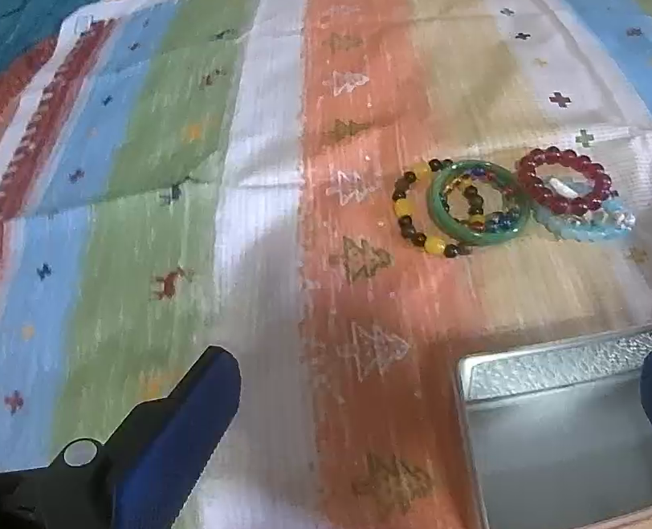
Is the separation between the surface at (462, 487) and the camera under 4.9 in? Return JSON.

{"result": false}

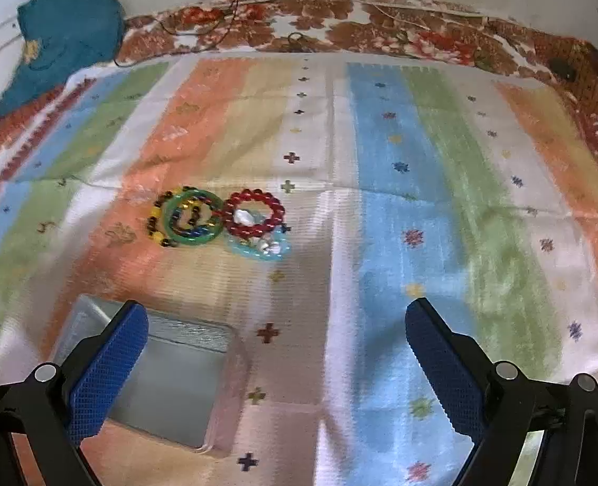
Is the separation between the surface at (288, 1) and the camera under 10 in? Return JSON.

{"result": false}

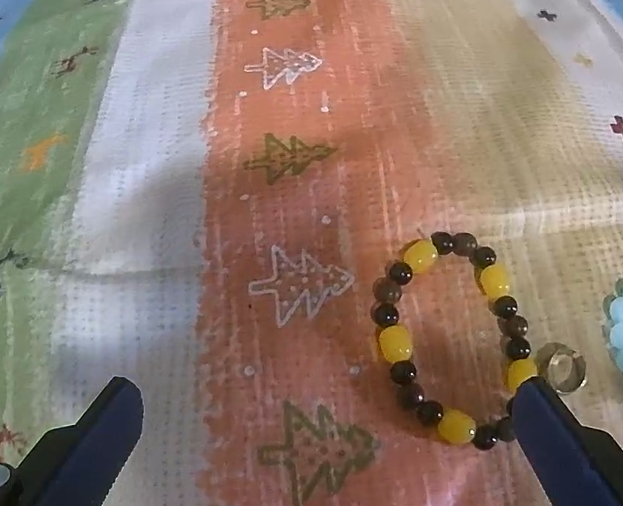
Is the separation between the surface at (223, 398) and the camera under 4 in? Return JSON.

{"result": false}

